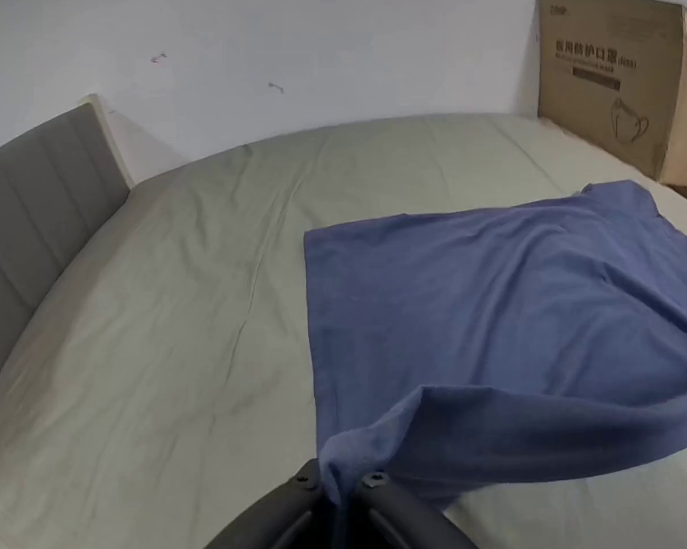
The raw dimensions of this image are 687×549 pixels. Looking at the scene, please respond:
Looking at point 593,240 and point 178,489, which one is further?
point 593,240

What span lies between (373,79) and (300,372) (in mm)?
989

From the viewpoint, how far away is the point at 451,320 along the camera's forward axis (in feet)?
0.997

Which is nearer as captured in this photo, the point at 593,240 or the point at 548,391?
the point at 548,391

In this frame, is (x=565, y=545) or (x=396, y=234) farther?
(x=396, y=234)

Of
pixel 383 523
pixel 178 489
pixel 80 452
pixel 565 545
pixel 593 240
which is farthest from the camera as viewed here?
pixel 593 240

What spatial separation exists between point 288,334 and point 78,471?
10.86 inches

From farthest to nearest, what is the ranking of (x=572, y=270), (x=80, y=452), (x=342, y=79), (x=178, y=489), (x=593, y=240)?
(x=342, y=79) → (x=593, y=240) → (x=572, y=270) → (x=80, y=452) → (x=178, y=489)

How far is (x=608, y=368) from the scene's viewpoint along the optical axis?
8.97 inches

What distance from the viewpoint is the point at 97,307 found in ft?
1.423

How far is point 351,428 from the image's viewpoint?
0.764ft

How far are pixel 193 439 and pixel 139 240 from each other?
507 millimetres

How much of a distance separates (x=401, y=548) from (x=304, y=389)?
0.223 metres

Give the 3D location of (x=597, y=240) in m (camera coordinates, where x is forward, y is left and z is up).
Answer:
(0.376, -0.359, 0.062)

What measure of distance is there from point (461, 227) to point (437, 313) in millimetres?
170

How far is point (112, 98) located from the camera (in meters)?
0.819

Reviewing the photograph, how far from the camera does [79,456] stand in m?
0.229

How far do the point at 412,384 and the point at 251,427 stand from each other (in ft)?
0.460

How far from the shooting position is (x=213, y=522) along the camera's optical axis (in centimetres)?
18.1

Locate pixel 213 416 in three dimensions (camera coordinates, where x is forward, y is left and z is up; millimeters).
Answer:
(257, 118, -124)

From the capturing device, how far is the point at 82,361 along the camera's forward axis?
0.341 m

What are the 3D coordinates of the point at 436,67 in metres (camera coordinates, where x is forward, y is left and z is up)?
(0.932, -0.302, 0.697)

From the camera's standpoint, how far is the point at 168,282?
43.8 cm
